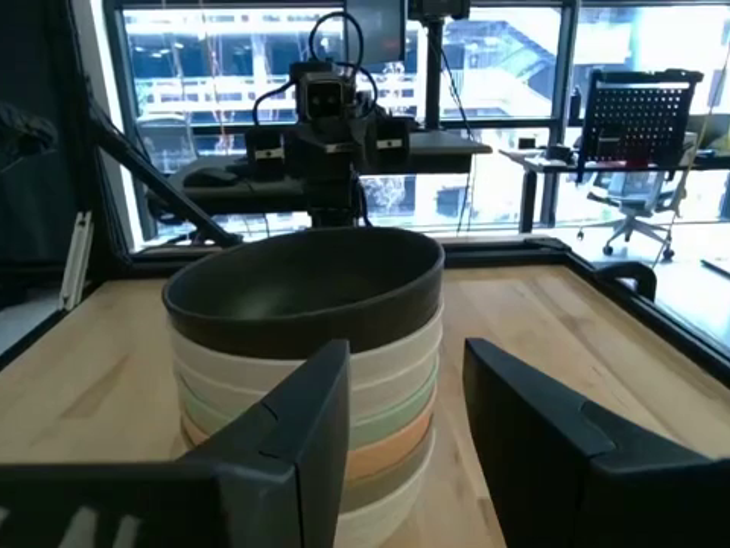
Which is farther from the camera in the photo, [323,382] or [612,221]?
[612,221]

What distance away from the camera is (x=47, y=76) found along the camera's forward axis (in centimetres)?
68.2

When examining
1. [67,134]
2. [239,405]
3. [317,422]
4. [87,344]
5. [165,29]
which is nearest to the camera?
[317,422]

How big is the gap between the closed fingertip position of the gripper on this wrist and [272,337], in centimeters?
11.1

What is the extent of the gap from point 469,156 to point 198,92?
2812mm

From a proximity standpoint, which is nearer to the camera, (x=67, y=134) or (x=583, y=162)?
(x=67, y=134)

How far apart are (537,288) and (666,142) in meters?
2.21

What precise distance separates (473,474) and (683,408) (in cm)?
22.3

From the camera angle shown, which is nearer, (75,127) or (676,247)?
(75,127)

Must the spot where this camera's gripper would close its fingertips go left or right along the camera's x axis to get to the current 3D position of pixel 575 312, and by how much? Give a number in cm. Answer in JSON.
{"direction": "right", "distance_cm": 26.5}

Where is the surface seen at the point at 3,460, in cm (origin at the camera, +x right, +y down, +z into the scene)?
(-28.5, 14.7, 38.4)

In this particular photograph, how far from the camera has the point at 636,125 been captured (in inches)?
94.80

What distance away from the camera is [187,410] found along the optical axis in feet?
0.83

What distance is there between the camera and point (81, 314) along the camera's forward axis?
66.2cm

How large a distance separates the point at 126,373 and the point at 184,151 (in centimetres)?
330.1

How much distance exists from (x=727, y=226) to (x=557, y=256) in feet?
11.97

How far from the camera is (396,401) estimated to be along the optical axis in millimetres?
239

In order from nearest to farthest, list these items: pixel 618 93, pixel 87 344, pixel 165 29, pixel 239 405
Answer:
pixel 239 405 → pixel 87 344 → pixel 618 93 → pixel 165 29

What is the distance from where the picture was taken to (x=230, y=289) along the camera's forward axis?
31.1 cm

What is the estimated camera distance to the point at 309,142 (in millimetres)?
544

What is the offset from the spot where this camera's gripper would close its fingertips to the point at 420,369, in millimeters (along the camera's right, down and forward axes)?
(17, 30, 142)

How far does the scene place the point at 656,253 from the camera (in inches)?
141.73

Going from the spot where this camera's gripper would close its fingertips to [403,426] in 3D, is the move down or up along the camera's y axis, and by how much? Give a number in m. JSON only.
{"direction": "down", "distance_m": 0.059}

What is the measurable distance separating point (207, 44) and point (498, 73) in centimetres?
200.0

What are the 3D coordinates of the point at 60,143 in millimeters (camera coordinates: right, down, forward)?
(-450, -192, 722)

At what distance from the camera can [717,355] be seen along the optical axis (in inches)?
19.65

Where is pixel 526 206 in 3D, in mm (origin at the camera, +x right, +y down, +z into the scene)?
(986, -412, 2997)
